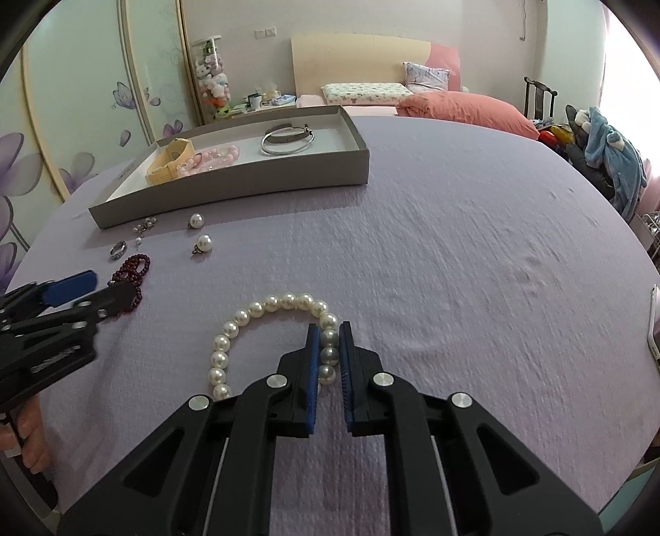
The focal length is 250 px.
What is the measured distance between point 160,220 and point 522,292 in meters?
0.319

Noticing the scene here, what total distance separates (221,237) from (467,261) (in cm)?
18.4

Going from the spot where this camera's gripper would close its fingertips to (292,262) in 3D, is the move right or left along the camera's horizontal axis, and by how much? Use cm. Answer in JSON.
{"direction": "left", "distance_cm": 2.5}

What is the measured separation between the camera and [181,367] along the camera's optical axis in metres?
0.117

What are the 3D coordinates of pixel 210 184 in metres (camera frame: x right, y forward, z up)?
(-0.108, 0.205, 0.076)

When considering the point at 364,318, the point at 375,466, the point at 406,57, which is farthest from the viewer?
the point at 406,57

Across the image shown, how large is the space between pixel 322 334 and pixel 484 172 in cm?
27.1

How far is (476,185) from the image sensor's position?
228 mm

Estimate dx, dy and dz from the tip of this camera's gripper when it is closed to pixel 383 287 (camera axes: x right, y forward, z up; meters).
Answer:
(0.031, 0.020, 0.025)

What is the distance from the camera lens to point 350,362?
0.279ft

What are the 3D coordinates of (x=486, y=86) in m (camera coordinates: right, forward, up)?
(1.587, 1.698, 1.831)

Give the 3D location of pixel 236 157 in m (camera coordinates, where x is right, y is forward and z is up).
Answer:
(-0.116, 0.283, 0.139)

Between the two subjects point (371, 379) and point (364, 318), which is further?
point (364, 318)

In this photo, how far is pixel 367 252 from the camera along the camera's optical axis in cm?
16.8

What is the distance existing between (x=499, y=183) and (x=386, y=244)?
0.612 feet

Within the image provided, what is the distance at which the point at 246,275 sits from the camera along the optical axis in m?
0.160

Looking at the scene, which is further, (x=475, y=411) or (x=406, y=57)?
(x=406, y=57)

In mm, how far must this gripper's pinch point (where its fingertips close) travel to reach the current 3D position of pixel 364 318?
21

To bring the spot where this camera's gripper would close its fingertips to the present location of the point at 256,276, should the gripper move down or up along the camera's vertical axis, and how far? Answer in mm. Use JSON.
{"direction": "up", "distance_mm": 31}

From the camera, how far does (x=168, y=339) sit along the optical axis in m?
0.128

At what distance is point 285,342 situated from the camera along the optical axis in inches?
5.04

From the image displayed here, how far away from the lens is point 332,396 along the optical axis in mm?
108

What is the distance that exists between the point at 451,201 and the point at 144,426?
283mm

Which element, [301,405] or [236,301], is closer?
[301,405]

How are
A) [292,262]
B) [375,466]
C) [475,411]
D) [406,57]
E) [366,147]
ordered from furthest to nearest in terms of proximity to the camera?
[406,57] > [366,147] > [292,262] > [375,466] > [475,411]

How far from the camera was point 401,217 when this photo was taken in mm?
192

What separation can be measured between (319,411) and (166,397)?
0.277ft
